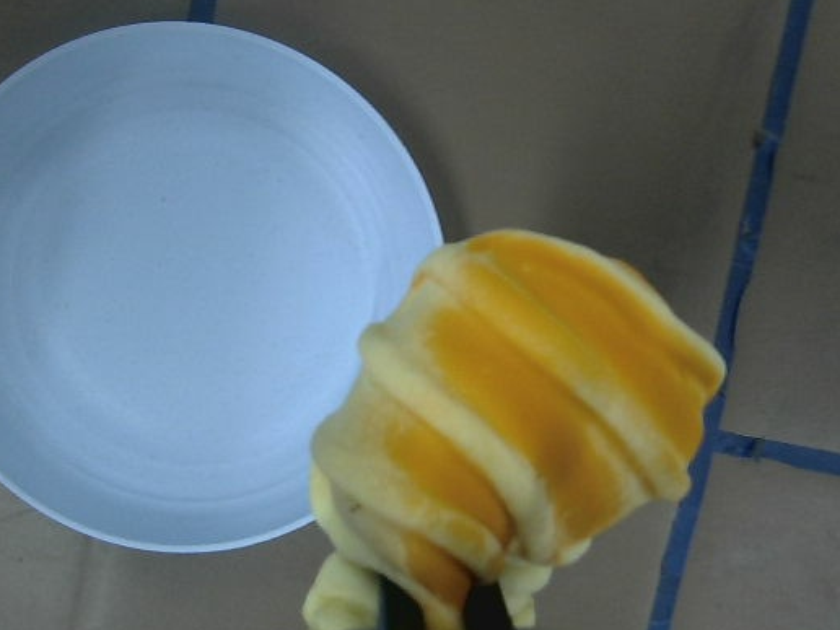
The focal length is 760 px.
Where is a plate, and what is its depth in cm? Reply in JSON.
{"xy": [170, 223], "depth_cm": 30.6}
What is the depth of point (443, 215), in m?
0.32
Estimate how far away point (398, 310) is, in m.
0.16
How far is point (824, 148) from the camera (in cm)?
32.5
